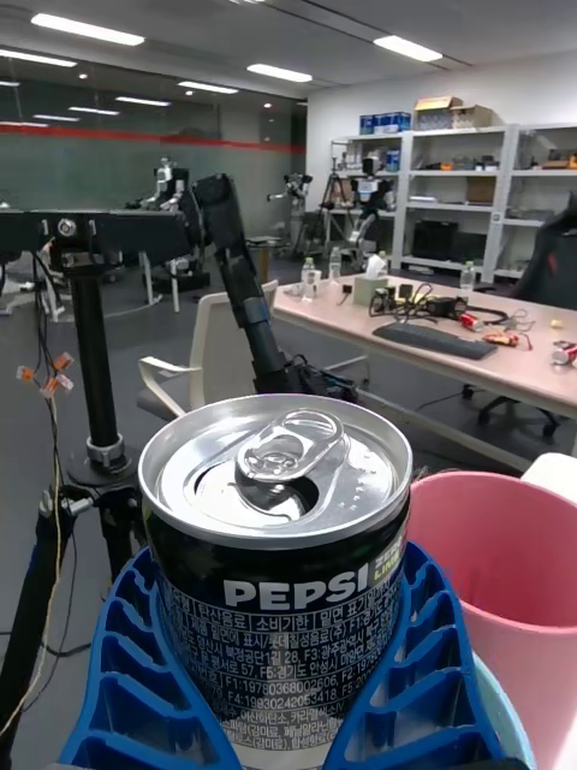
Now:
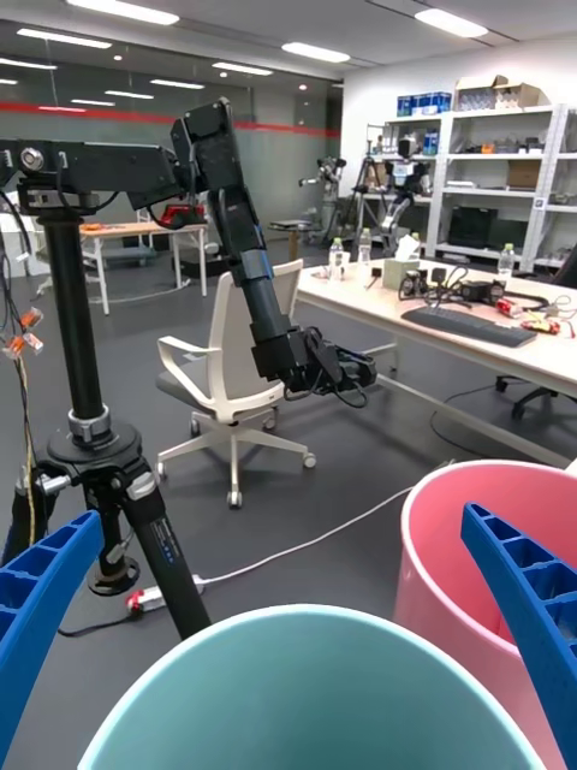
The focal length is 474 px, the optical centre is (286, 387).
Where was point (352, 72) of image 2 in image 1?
[316, 92]
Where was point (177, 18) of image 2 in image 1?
[143, 39]
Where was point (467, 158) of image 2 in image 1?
[427, 174]
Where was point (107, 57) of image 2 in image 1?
[72, 75]
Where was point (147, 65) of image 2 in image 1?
[112, 83]
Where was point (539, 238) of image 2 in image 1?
[497, 250]
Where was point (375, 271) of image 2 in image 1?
[346, 288]
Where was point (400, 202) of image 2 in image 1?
[366, 217]
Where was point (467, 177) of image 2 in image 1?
[428, 192]
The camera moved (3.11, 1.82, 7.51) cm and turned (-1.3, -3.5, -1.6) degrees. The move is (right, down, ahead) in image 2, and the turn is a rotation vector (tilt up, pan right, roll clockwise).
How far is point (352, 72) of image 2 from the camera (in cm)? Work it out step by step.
Same point in image 1: (316, 92)
Lens distortion: small
Without the rotation = (316, 92) rotated by (1.3, 3.5, 1.6) degrees = (354, 76)
Disparity in y = 76 − 72 = 4 px, too small to triangulate
Depth by eye ≈ 734.3 cm
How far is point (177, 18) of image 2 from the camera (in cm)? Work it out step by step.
Same point in image 1: (143, 39)
Lens distortion: small
Without the rotation = (143, 39) rotated by (1.3, 3.5, 1.6) degrees = (182, 24)
Disparity in y = 24 − 18 = 6 px, too small to triangulate
Depth by eye ≈ 539.5 cm
